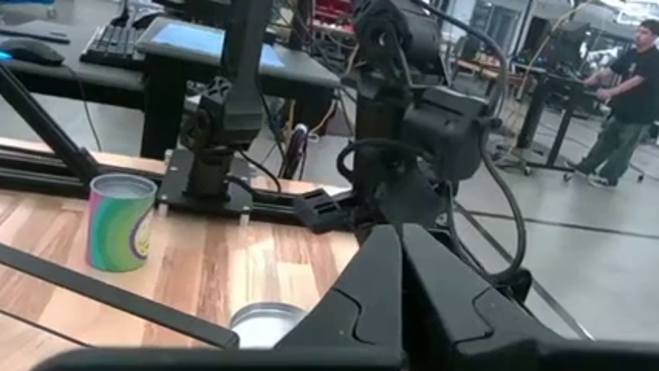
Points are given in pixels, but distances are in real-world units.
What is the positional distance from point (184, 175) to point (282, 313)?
44.5 centimetres

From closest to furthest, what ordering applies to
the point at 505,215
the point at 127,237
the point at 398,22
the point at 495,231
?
the point at 398,22
the point at 127,237
the point at 495,231
the point at 505,215

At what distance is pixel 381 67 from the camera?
0.472m

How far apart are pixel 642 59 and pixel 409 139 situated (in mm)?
5130

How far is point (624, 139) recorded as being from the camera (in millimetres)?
4756

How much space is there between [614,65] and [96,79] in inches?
195.01

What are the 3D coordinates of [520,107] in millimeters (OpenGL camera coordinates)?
(2026, 828, -5205)

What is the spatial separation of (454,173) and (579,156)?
5.286 metres

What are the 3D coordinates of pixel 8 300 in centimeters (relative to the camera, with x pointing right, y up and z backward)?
(-28.9, -10.3, -46.2)

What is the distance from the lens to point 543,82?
4.934 metres

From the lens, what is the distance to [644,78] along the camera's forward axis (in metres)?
4.516

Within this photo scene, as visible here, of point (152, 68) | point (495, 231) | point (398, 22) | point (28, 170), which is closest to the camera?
point (398, 22)

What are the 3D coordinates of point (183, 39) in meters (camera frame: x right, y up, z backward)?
(-0.352, 0.354, -1.205)

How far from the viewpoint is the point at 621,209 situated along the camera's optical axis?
4.500 m

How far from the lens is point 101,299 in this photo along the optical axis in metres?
0.211

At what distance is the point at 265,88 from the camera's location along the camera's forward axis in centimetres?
117.6

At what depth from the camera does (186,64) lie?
3.521 ft

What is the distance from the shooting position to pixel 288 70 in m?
1.192

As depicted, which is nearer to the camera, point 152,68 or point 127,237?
point 127,237

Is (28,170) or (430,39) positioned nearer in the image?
(430,39)

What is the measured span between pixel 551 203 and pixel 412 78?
4.149 metres

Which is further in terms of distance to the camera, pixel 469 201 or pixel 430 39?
pixel 469 201

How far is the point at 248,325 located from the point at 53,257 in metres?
0.307
